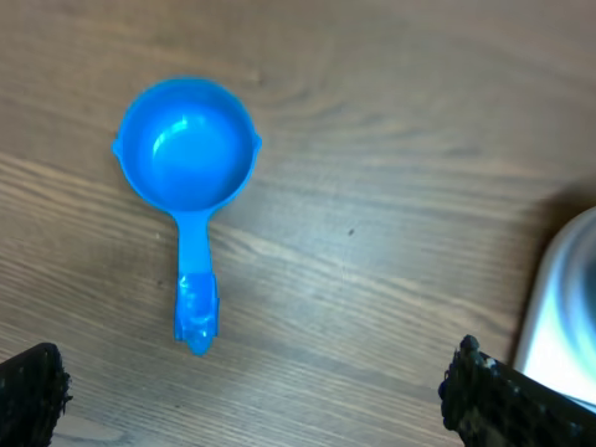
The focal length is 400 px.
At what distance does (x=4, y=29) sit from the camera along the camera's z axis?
28.3 cm

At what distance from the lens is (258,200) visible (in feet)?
1.001

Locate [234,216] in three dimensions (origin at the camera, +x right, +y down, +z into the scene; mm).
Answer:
(-49, -5, 301)

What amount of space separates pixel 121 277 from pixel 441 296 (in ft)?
0.800

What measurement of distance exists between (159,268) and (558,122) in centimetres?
34.5

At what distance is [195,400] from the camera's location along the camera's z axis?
0.937ft

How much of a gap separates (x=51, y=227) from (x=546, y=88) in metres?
0.411

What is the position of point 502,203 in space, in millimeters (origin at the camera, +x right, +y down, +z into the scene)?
(164, -17, 339)

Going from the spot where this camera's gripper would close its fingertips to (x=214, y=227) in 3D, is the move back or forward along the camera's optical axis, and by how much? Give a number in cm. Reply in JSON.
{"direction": "forward", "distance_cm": 20.3}

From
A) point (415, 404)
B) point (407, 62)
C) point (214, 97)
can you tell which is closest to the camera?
point (214, 97)

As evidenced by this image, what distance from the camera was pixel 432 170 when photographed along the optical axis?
33.1 cm

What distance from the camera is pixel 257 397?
0.293 meters

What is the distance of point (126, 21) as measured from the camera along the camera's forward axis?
29.9 centimetres

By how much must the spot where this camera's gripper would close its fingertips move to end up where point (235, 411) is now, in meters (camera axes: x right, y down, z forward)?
(-0.037, 0.103, 0.195)

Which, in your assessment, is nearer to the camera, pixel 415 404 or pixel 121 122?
pixel 121 122

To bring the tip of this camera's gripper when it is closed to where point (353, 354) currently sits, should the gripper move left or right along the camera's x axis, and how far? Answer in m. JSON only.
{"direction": "right", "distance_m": 0.050}

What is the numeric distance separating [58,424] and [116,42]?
283 mm

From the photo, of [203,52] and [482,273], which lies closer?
[203,52]

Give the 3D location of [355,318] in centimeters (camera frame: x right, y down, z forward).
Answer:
(4.3, 7.2, 31.0)

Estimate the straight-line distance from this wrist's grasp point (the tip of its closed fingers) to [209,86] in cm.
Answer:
20.9

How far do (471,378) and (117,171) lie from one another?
0.271m

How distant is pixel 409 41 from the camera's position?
338mm

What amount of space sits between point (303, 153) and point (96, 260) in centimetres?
17.4

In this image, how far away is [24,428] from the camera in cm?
7.8

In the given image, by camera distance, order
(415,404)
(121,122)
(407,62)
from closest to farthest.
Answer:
(121,122) < (415,404) < (407,62)

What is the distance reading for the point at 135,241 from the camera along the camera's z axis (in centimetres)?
28.7
